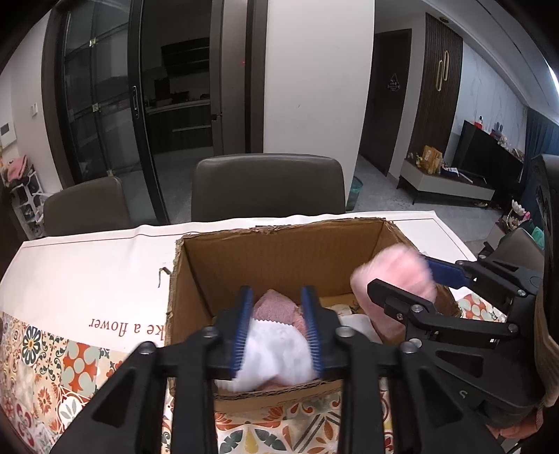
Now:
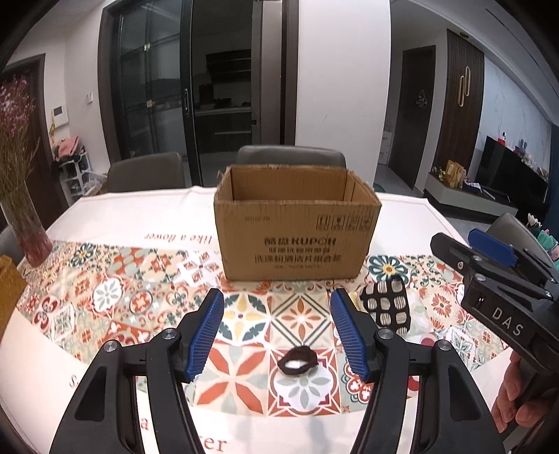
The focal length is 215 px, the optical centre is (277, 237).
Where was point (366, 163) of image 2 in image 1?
[347, 157]
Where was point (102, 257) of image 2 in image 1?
[50, 355]
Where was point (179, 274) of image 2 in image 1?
hidden
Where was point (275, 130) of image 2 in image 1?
[239, 123]
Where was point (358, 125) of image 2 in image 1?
[336, 115]
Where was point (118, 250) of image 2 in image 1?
[64, 345]
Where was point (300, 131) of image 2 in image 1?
[269, 123]
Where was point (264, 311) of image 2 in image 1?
[283, 448]
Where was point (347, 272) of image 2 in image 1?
hidden
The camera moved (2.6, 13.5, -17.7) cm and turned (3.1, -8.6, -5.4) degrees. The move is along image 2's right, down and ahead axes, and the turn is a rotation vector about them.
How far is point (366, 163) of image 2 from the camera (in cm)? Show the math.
Match in image 1: (347, 157)
Lens distortion: too large to triangulate
Estimated depth ≈ 135.5 cm
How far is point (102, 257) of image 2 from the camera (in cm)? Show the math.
Match in image 1: (50, 355)
Lens distortion: too large to triangulate
Estimated depth ≈ 39.0 cm
